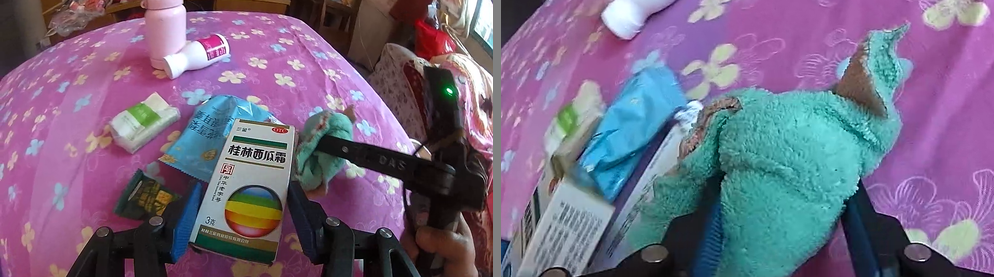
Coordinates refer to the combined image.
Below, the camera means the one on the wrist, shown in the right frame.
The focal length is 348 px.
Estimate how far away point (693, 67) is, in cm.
23.0
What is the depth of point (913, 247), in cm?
7.7
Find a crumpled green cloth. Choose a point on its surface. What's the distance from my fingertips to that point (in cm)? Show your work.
Where the fingertips would meet: pixel (781, 196), depth ≈ 12.9 cm
Crumpled green cloth: pixel (791, 150), depth ≈ 9.9 cm
Ahead = object depth - fingertip depth = 9.9 - 12.9 = -3.0 cm
Right of the fingertips ≈ 0.3 cm
Down from the fingertips ≈ -2.2 cm
Straight-line distance = sqrt(ahead^2 + right^2 + down^2) = sqrt((-3.0)^2 + 0.3^2 + (-2.2)^2) = 3.7 cm
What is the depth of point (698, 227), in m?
0.09
